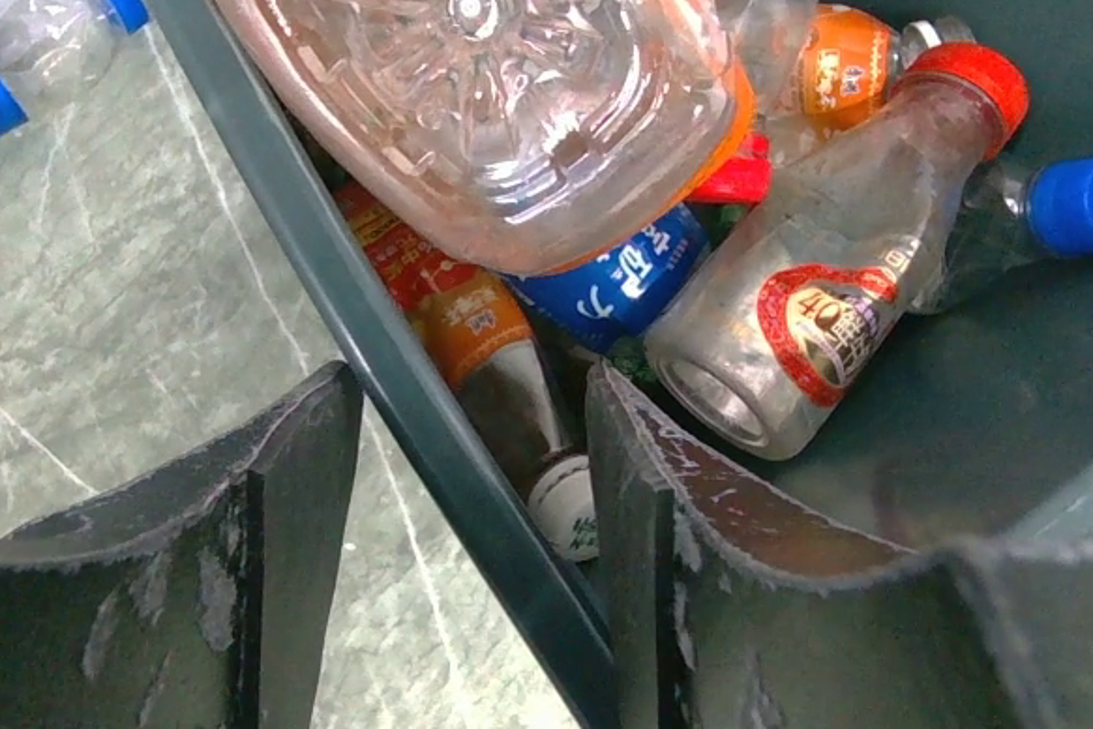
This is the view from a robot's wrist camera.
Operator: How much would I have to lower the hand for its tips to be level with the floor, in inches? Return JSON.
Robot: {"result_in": 12.9}
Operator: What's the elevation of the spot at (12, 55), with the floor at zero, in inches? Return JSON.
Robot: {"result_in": 1.4}
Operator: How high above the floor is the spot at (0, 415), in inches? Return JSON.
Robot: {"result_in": 0.0}
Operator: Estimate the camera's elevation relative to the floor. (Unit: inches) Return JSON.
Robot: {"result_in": 18.7}
